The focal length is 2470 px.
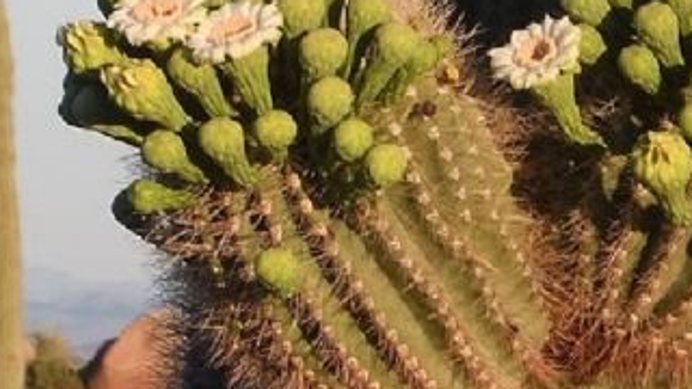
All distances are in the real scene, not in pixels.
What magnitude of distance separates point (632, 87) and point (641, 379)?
24.6 inches

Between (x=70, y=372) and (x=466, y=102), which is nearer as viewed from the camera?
(x=466, y=102)

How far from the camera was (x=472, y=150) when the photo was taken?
4.26 metres

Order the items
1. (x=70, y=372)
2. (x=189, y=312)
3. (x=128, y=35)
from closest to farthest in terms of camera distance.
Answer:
(x=128, y=35)
(x=189, y=312)
(x=70, y=372)

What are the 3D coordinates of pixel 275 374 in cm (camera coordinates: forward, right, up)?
(436, -12, -32)

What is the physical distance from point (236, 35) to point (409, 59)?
0.30 meters

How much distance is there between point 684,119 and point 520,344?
0.53 metres

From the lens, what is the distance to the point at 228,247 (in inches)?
162

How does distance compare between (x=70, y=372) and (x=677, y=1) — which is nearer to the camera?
(x=677, y=1)

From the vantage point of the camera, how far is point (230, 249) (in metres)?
4.11

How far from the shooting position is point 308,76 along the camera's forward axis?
13.0 feet

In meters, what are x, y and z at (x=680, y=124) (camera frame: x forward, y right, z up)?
(4.31, 0.58, 0.12)

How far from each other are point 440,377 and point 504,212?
12.3 inches

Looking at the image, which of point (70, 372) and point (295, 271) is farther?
point (70, 372)

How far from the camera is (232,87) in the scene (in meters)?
4.01

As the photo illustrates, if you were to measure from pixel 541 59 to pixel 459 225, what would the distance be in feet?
1.05

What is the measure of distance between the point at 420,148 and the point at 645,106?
0.49m

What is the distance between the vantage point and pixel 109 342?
29153mm

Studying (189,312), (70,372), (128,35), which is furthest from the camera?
(70,372)

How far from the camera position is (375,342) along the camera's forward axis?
4232mm

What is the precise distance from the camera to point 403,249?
13.6 feet

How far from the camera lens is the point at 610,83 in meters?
4.44

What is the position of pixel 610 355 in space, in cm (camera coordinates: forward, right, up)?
(465, 50, -30)
